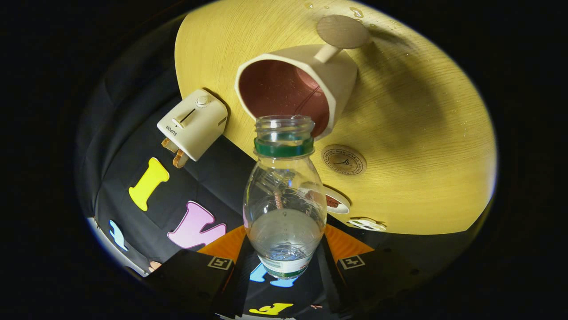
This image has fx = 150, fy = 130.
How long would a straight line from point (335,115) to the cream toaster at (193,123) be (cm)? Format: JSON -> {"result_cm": 31.3}
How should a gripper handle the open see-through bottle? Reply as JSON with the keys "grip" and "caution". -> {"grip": "gentle, around the body", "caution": "keep it upright and avoid squeezing it hard"}
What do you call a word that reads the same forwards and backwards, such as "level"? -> It is called a palindrome.
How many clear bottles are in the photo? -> There is one clear bottle.
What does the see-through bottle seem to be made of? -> It seems to be made of clear plastic.
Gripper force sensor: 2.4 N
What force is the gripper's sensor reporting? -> The gripper's force sensor is reporting 2.4 N.
